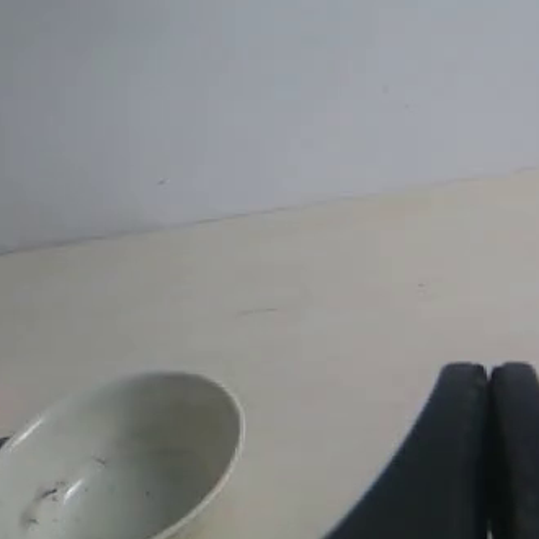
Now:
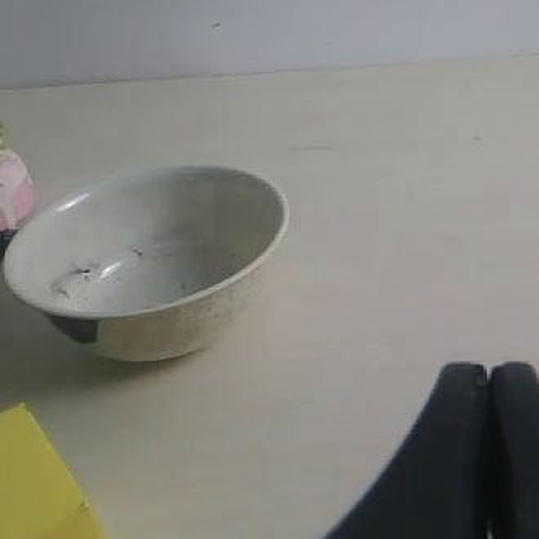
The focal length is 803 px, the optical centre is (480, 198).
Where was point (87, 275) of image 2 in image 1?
[54, 495]
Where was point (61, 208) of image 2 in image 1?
[22, 436]
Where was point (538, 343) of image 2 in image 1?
hidden
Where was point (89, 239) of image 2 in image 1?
[52, 459]
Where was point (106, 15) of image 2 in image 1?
[49, 186]
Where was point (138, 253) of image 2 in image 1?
[102, 463]
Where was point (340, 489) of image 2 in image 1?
out of view
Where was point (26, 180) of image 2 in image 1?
out of view
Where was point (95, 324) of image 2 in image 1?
out of view
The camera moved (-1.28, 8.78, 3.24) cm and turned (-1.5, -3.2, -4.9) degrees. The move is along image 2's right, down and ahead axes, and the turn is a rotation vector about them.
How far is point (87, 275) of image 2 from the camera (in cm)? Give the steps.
Same point in image 1: (54, 495)
Lens distortion: small
With the camera's turn undone = (54, 495) rotated by (1.5, 3.2, 4.9) degrees = (91, 429)
Shift in y = 429 - 275 = 154 px
Pixels from centre = 429 - 198 = 231 px
Depth = (focal length * move down - pixels from centre * move ahead) / shift = (803 * 8.78 - 231 * 3.24) / 154 = (7050.34 - 748.44) / 154 = 6301.9 / 154 = 40.9 cm
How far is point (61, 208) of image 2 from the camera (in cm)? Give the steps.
Same point in image 1: (22, 436)
Lens distortion: small
With the camera's turn undone = (22, 436) rotated by (1.5, 3.2, 4.9) degrees = (66, 370)
Shift in y = 370 - 208 = 162 px
Pixels from centre = 370 - 198 = 172 px
Depth = (focal length * move down - pixels from centre * move ahead) / shift = (803 * 8.78 - 172 * 3.24) / 162 = (7050.34 - 557.28) / 162 = 6493.06 / 162 = 40.1 cm
